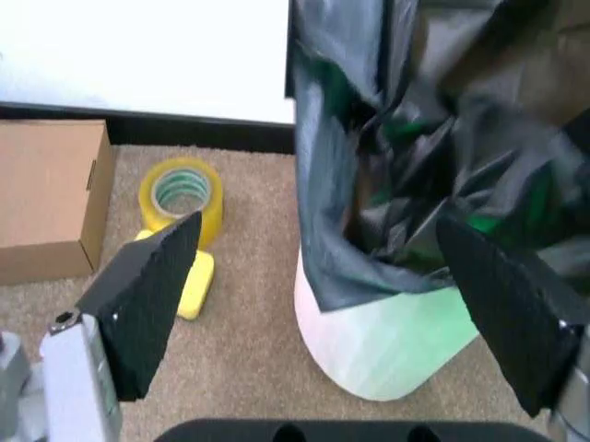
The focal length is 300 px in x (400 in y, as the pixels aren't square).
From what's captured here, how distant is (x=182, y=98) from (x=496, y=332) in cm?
53.5

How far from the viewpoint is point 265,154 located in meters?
0.597

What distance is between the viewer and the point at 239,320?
1.355 ft

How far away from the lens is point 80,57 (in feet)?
1.507

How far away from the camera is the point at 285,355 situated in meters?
0.398

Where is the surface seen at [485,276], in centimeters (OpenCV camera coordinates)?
(6.2, 1.3, 9.6)

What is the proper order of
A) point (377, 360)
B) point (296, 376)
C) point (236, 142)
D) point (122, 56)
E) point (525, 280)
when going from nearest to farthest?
point (525, 280) → point (377, 360) → point (296, 376) → point (122, 56) → point (236, 142)

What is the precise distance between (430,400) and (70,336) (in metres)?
0.434

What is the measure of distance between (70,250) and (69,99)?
23.6 centimetres

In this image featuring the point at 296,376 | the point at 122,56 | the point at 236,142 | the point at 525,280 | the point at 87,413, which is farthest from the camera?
the point at 236,142

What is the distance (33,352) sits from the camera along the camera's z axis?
347 mm

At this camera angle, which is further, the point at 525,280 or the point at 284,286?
the point at 284,286

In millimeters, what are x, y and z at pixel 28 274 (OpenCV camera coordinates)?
(-343, 49, 381)

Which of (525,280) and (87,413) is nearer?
(87,413)

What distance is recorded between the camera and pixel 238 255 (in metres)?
0.467

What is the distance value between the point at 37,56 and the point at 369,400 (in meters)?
0.608

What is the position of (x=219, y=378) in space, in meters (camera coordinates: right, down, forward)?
(-0.093, 0.144, 0.371)

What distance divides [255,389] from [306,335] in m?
0.080

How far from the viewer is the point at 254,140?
0.581 metres

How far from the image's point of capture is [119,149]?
0.541 m

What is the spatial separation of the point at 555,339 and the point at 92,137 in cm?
55.7

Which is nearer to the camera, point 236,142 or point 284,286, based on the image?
point 284,286

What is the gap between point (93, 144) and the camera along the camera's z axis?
0.455 m
